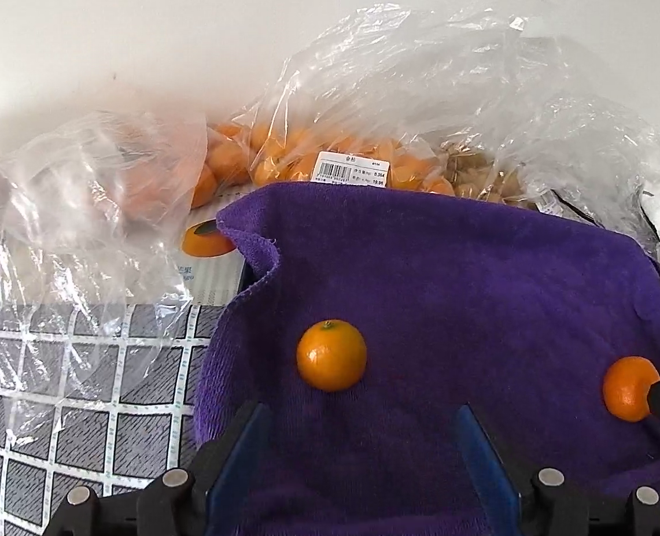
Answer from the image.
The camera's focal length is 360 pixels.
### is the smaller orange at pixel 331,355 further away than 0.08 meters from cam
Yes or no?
yes

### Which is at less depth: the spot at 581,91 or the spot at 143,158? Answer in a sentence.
Checking the spot at 581,91 against the spot at 143,158, the one with less depth is the spot at 143,158.

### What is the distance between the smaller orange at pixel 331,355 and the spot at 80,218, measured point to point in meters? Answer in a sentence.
A straight line from the smaller orange at pixel 331,355 to the spot at 80,218 would be 0.188 meters long.

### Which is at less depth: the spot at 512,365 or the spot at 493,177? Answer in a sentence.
Of the spot at 493,177 and the spot at 512,365, the one nearer the lens is the spot at 512,365.

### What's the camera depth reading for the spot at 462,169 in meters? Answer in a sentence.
Looking through the camera, the spot at 462,169 is about 0.294 meters away.

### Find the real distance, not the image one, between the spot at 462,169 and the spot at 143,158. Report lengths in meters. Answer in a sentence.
The spot at 143,158 lies at a distance from the spot at 462,169 of about 0.259 meters.

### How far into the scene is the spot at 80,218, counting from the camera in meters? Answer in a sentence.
Relative to the camera, the spot at 80,218 sits at a depth of 0.193 meters.

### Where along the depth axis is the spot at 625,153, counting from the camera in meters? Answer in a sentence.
The image puts the spot at 625,153 at a depth of 0.269 meters.

